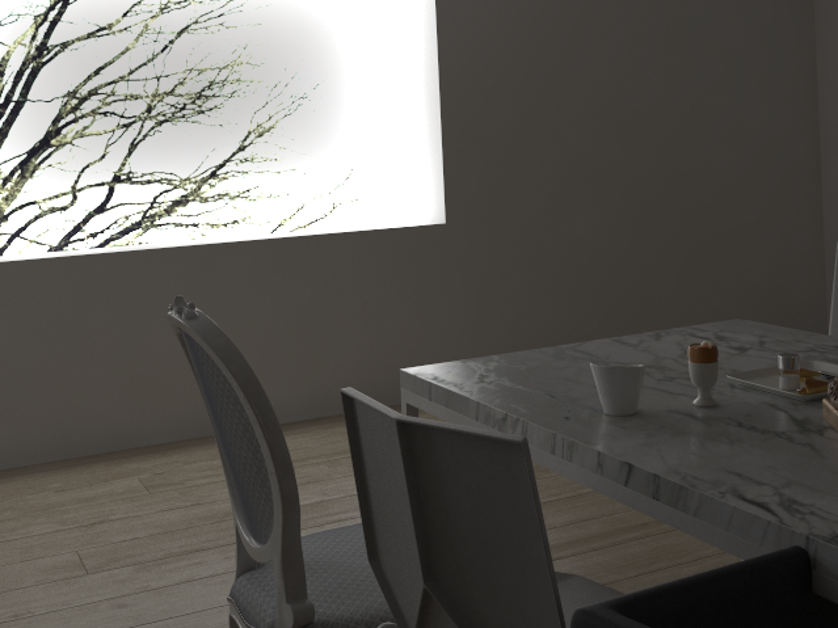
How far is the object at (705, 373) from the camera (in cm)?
192.7
